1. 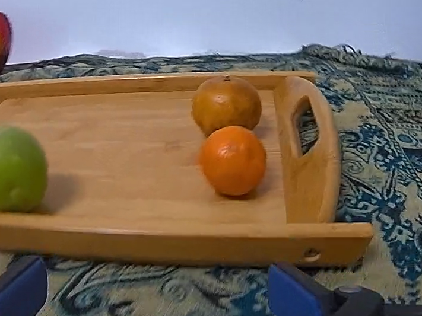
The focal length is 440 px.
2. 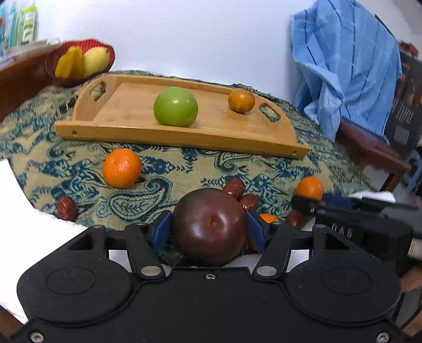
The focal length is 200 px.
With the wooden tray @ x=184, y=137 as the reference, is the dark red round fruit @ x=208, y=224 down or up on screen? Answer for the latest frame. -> Down
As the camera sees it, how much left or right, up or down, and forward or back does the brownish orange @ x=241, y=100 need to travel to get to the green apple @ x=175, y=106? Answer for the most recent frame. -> Left by 102 millimetres; down by 53 millimetres; back by 128 millimetres
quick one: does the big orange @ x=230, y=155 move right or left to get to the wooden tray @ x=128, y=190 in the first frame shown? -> Left
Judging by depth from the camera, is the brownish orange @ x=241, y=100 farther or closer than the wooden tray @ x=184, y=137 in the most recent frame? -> Farther
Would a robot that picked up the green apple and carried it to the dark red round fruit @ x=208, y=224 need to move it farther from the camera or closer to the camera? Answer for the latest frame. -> Closer
